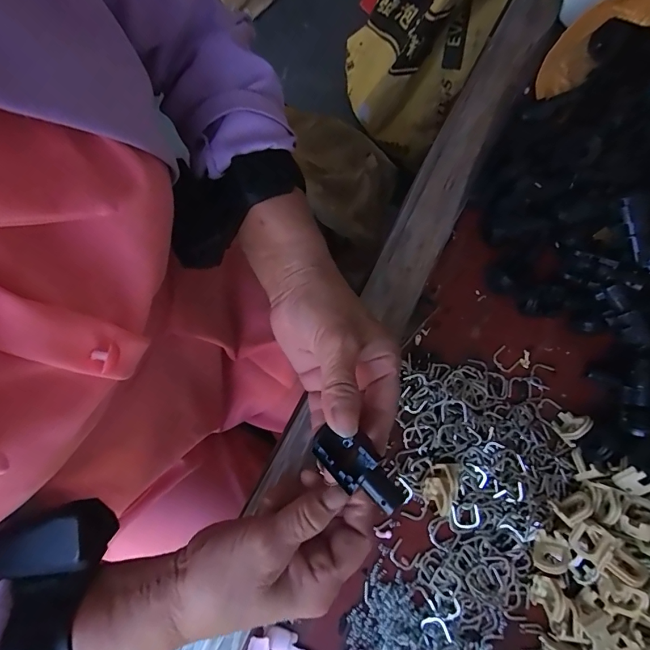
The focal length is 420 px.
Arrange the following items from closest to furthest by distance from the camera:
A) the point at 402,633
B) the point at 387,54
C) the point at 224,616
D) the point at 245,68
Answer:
the point at 224,616, the point at 245,68, the point at 402,633, the point at 387,54

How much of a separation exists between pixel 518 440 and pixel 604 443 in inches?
2.21

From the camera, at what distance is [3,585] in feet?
0.728

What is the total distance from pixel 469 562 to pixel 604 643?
8.9 centimetres

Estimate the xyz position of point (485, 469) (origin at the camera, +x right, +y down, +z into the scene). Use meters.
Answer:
(0.117, 0.105, 0.302)

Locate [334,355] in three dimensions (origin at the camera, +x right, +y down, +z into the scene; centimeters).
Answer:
(0.5, 1.6, 21.7)

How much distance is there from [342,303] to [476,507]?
0.187 meters

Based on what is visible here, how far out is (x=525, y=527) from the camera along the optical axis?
29.7 cm

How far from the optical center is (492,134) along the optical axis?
1.152ft

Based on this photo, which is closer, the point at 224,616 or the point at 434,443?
the point at 224,616

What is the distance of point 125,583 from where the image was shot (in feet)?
0.725

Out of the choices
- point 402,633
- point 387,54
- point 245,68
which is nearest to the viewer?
point 245,68

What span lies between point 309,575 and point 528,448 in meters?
0.191

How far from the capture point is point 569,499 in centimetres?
30.0

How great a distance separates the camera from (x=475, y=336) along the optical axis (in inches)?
13.02

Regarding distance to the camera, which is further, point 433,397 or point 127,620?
point 433,397

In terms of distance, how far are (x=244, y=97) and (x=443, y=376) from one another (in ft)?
0.771

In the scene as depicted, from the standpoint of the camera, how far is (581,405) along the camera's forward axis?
1.061 feet

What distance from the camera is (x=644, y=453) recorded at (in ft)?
0.926

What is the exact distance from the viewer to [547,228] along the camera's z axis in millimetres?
336

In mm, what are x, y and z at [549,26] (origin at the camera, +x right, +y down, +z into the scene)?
(215, -286, 398)

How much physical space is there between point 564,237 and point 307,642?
1.183 ft
